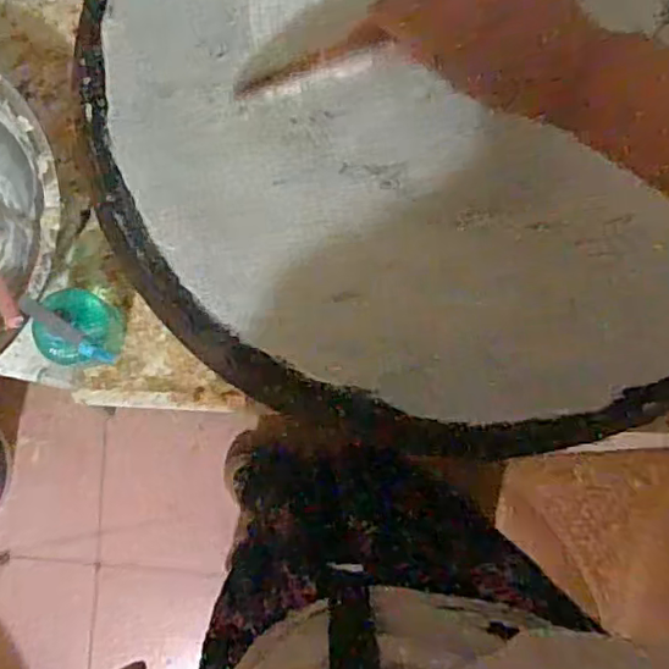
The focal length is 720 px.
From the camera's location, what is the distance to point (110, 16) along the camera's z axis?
1.695 feet

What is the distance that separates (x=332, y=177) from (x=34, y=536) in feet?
3.694

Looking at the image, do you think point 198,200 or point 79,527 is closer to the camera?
point 198,200

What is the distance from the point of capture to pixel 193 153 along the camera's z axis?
51.0 centimetres

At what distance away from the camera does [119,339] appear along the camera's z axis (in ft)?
2.571

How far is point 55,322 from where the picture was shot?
639 mm

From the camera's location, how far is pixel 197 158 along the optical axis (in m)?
0.511

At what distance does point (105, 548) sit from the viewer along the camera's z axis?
1356 mm

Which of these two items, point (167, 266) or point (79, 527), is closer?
point (167, 266)

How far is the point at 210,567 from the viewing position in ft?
4.513

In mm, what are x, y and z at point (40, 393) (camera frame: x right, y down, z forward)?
(-593, 116, 1353)

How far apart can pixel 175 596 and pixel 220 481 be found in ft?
0.745

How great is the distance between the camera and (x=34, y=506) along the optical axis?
1345 millimetres

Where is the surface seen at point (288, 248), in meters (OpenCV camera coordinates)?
(-0.039, -0.064, 0.521)

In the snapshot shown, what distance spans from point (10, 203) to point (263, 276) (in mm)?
454

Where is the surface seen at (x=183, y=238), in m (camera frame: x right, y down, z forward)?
(-0.115, -0.072, 0.511)

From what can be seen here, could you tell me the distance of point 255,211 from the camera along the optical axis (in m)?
0.518

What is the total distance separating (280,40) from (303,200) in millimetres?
119

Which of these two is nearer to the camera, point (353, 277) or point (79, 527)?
point (353, 277)

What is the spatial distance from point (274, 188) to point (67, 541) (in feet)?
3.575

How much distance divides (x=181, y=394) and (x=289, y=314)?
32.5 cm
